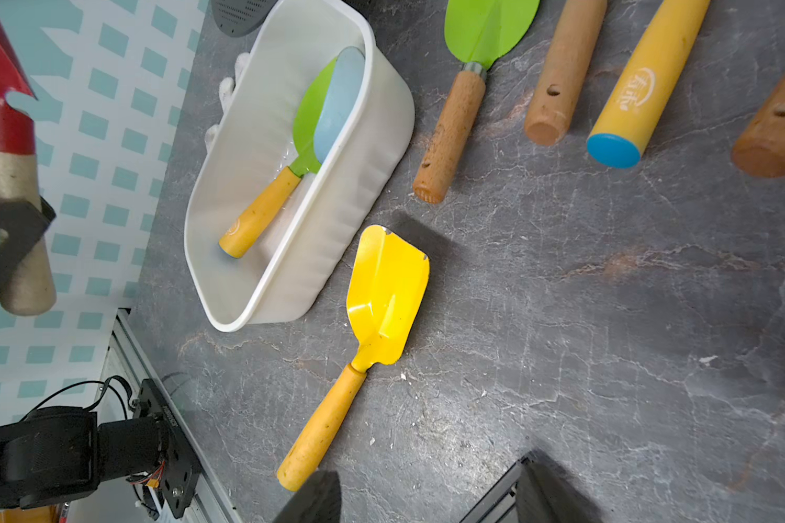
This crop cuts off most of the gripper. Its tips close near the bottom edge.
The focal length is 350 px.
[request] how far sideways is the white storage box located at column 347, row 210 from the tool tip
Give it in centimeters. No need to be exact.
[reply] 6 cm left to line up with the white storage box located at column 347, row 210.
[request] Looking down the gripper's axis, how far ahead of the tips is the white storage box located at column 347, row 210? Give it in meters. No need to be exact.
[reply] About 0.20 m along the axis.
